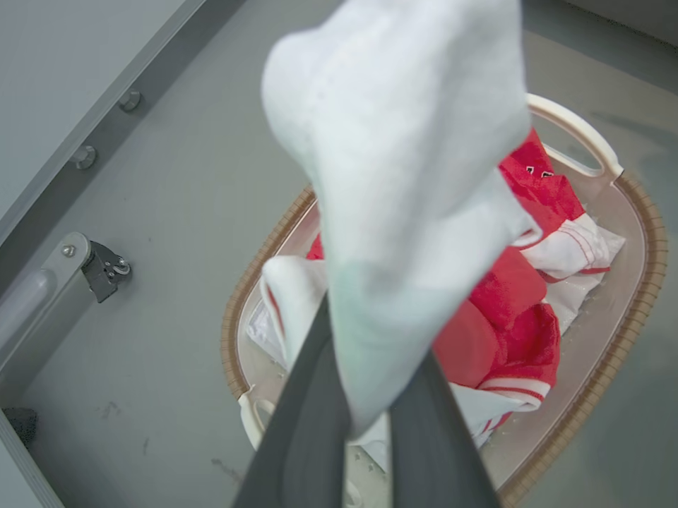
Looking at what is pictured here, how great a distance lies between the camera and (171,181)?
0.50m

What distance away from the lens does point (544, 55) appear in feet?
1.34

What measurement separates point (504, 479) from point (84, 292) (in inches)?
21.57

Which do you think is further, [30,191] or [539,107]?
[30,191]

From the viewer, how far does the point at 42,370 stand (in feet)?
1.61

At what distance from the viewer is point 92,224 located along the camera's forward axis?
20.41 inches

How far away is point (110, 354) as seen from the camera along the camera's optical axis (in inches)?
18.44

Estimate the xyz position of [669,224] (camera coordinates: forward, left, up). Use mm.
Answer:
(340, -357, 31)

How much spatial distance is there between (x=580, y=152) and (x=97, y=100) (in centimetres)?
55.7

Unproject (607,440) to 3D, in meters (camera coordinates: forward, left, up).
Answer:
(0.322, -0.266, -0.187)

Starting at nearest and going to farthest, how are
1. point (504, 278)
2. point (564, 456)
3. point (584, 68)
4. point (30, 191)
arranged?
point (504, 278), point (564, 456), point (584, 68), point (30, 191)

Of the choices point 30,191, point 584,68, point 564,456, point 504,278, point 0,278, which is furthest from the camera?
point 0,278

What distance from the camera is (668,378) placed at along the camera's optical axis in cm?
31.8

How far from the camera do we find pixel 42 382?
48.7 cm

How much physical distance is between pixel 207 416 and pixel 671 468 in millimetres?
493

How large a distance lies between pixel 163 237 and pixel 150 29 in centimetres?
27.6

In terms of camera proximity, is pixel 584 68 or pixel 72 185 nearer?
pixel 584 68

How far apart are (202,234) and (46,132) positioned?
22.6 cm

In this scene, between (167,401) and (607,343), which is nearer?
(607,343)

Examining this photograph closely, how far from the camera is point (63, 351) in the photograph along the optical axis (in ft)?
1.60

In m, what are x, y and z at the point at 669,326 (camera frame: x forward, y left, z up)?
(0.325, -0.339, -0.075)

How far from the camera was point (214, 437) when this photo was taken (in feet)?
1.36

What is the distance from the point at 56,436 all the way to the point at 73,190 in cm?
35.3
